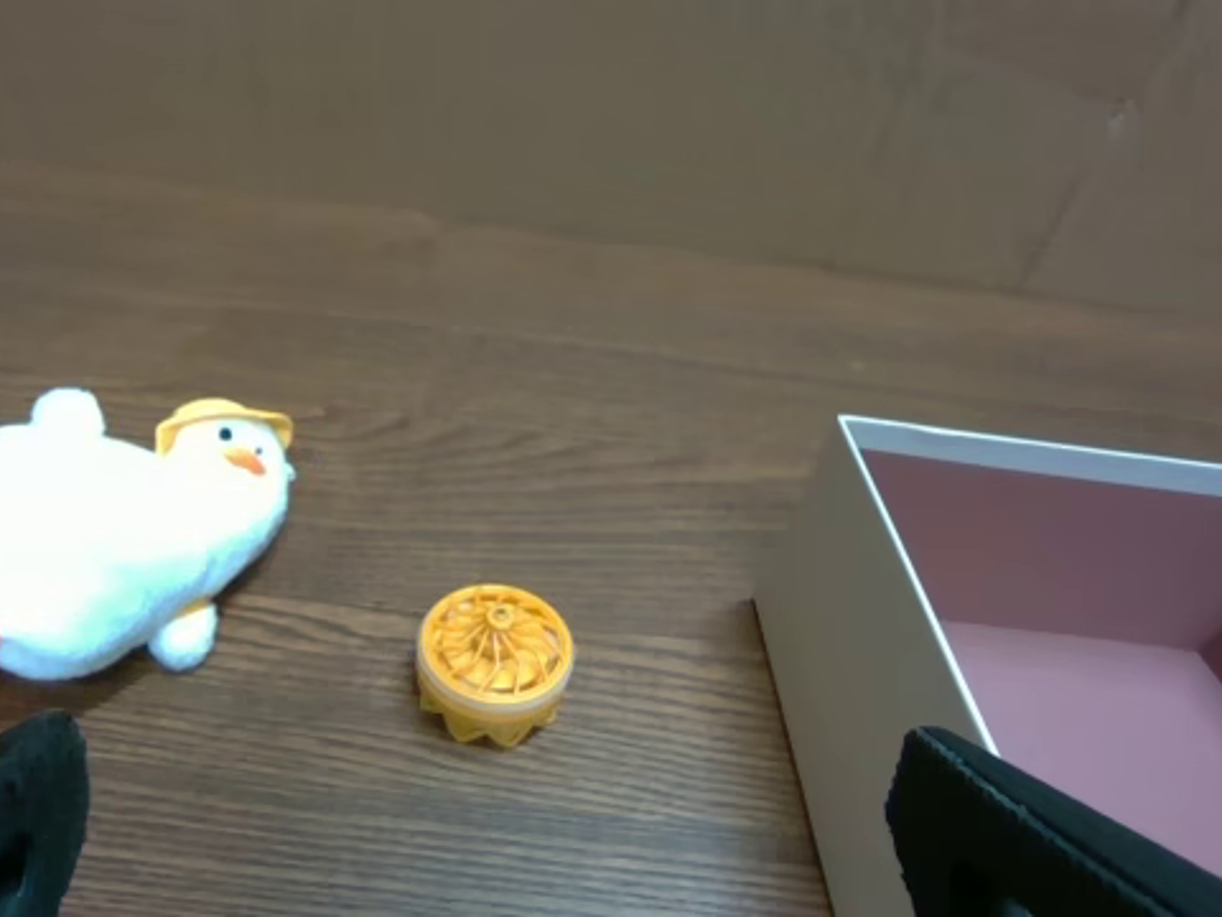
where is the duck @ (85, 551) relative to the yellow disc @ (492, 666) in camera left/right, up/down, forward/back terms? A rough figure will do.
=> 117 mm to the left, then 40 mm up, then 29 mm back
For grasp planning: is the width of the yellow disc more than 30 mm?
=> yep
